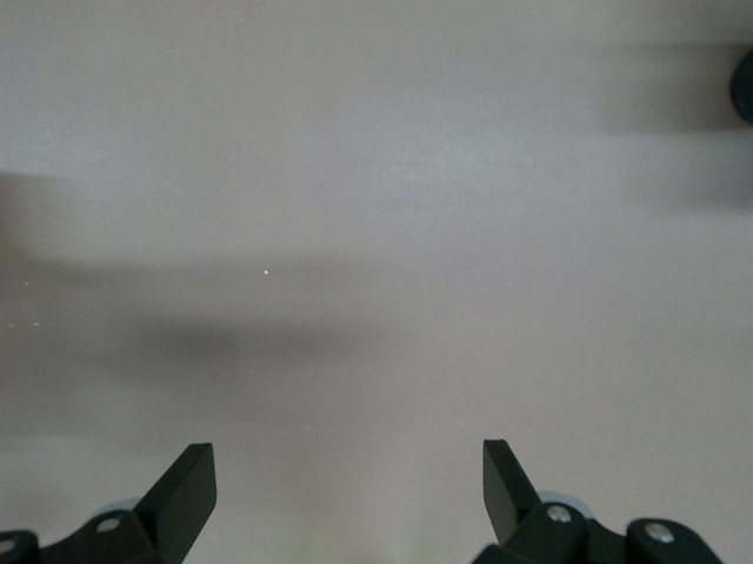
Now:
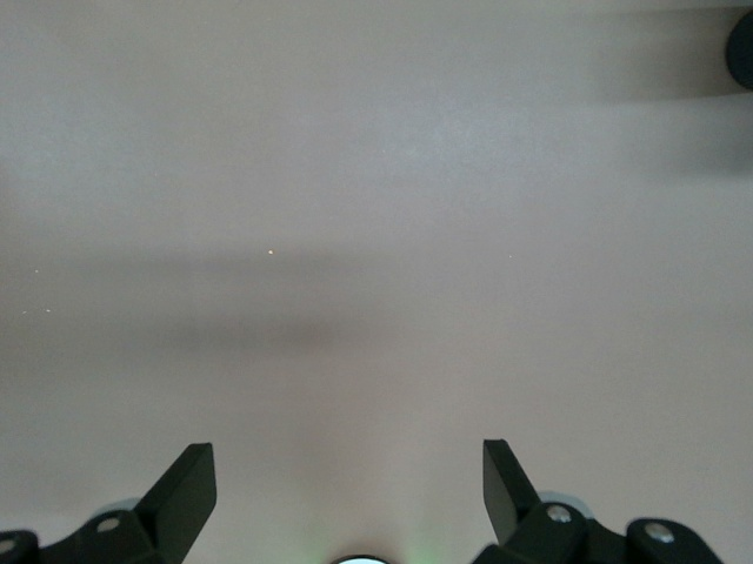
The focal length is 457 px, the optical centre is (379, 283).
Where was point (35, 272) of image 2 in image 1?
[26, 284]
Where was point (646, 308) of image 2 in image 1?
[646, 341]
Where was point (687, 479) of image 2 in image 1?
[687, 519]
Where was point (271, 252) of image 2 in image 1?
[268, 272]
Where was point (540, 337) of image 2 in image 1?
[538, 367]
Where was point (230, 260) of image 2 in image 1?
[224, 278]
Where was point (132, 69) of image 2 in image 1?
[134, 84]
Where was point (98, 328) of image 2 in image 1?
[87, 343]
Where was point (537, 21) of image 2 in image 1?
[542, 51]
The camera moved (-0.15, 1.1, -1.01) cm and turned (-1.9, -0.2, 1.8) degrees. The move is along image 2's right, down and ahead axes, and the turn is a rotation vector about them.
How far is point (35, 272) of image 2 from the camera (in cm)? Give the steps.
In image 1: (26, 284)
Lens distortion: small
Without the rotation = (26, 284) rotated by (1.9, 0.2, -1.8) degrees = (28, 280)
Disparity in y = 280 − 272 = 8 px, too small to triangulate
Depth by eye ≈ 59.5 cm
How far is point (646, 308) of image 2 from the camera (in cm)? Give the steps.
In image 1: (646, 341)
Lens distortion: small
Without the rotation = (646, 341) rotated by (1.9, 0.2, -1.8) degrees = (649, 317)
Disparity in y = 317 − 308 = 9 px, too small to triangulate
Depth by eye ≈ 60.2 cm
